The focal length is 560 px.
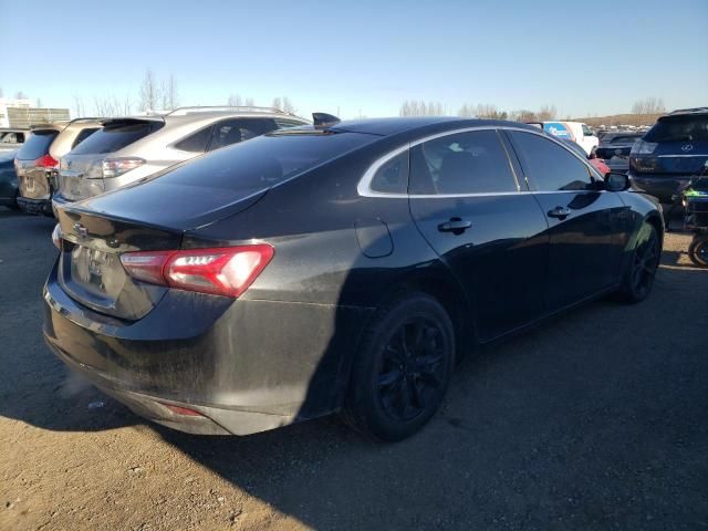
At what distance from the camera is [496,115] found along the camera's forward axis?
1391 inches

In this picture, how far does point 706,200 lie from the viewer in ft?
20.9

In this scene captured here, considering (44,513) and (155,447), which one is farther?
(155,447)

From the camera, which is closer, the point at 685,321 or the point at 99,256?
the point at 99,256

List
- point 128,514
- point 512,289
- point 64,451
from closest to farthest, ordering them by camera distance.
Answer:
point 128,514 < point 64,451 < point 512,289

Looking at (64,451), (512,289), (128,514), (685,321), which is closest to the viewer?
(128,514)

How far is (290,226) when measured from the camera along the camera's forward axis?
2473mm

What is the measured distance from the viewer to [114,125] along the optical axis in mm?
6863

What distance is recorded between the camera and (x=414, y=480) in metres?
2.65

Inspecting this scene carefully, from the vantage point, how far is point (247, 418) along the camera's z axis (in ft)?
7.79

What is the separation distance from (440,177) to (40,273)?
17.1 feet

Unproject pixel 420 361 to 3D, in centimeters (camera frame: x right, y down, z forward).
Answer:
(36, 51, 301)

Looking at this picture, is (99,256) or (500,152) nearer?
(99,256)

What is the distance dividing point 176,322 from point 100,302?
55 centimetres

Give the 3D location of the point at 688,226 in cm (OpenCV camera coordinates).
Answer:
(385, -45, 645)

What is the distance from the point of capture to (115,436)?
306 cm

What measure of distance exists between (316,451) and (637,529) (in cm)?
149

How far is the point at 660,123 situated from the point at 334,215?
350 inches

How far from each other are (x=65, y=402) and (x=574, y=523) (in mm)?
2902

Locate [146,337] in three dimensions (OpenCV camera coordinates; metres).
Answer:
(-0.86, 0.30, 2.31)

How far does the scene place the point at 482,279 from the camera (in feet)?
10.8

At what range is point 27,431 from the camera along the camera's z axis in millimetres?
3113

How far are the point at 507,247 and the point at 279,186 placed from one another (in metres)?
1.55
